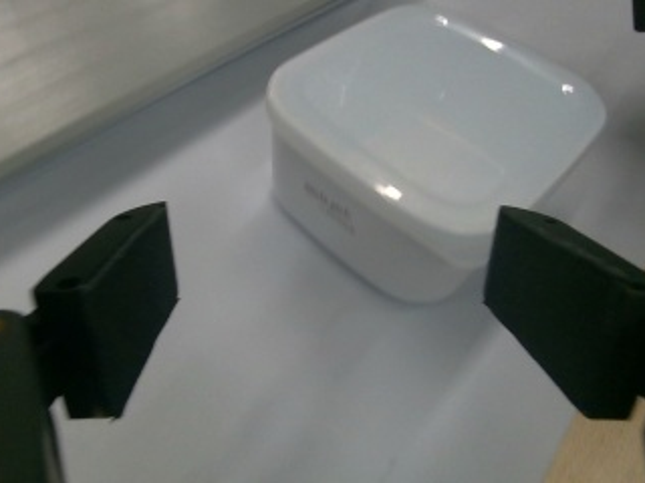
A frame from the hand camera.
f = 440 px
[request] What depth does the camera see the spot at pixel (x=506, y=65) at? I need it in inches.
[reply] About 7.8 in.
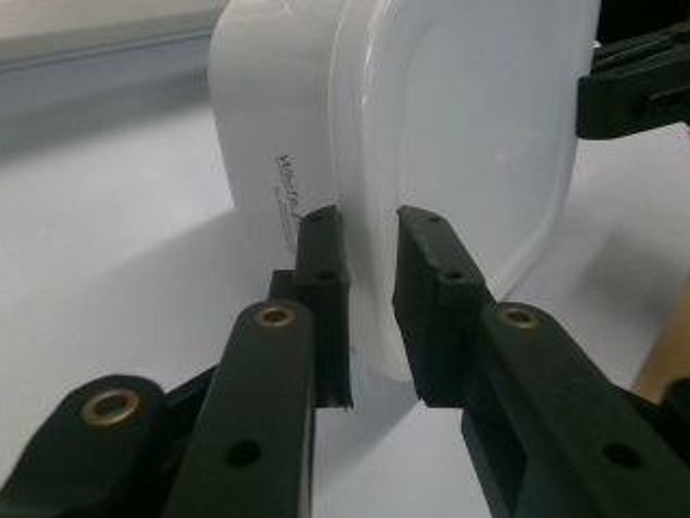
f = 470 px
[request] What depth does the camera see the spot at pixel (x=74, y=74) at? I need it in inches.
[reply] About 7.4 in.
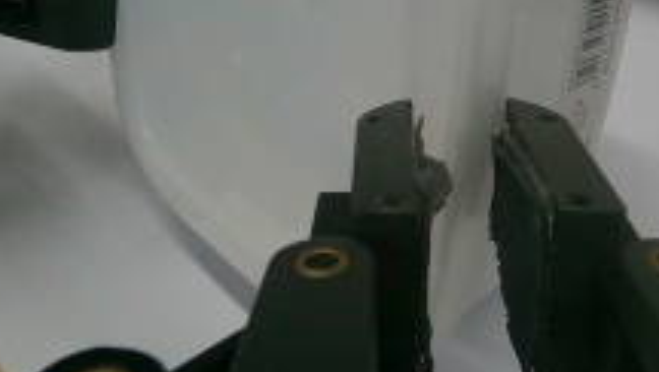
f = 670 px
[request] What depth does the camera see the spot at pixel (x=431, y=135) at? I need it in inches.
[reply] About 4.0 in.
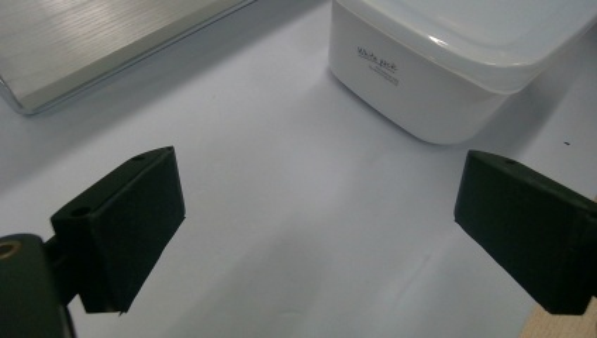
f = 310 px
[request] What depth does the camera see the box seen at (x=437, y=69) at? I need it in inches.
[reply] About 5.3 in.
